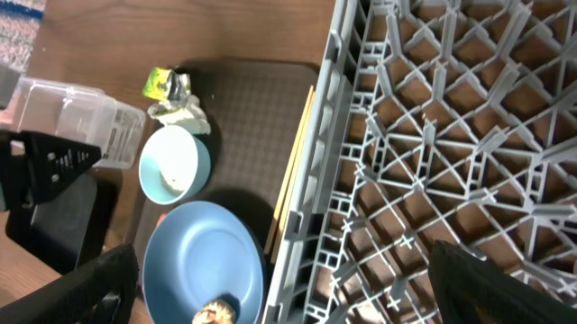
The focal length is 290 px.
- After a 20 centimetres push forward along its pointing axis, is the end effector still shy of the bowl at (175, 152)? (yes/no)
- yes
- In image terms, is the bowl at (175, 152) left of the end effector? (yes/no)
- yes
